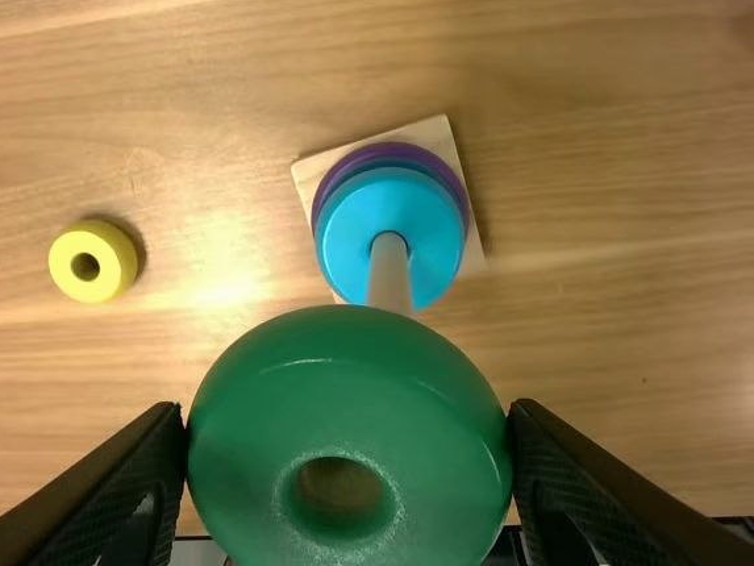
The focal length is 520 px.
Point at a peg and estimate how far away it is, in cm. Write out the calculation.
Pixel: (390, 279)
Edges: (370, 274), (408, 274)
Apparent size = 408 - 370 = 38 px
True size ≈ 1.3 cm
Depth = focal length * true size / apparent size = 520 * 1.3 / 38 = 17.8 cm
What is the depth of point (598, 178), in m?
0.275
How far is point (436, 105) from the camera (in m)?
0.271
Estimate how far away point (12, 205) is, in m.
0.306
